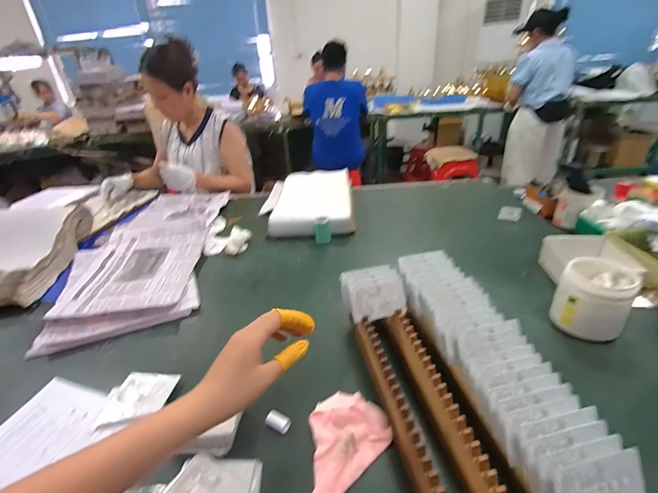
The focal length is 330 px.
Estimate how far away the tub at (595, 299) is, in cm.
53.9
